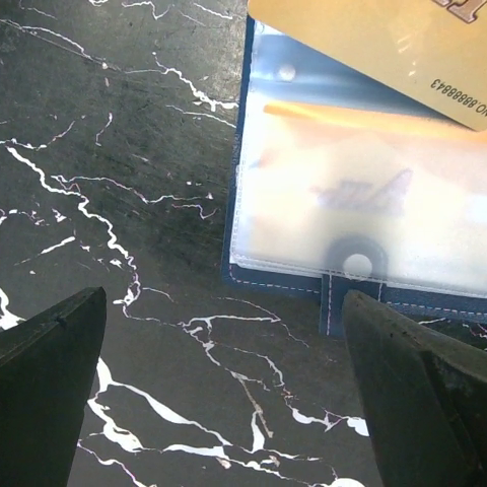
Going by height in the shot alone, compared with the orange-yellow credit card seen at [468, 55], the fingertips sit lower.
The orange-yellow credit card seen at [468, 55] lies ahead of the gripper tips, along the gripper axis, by 2.7 centimetres.
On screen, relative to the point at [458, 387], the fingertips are higher.
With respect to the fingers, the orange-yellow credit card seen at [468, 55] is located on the right.
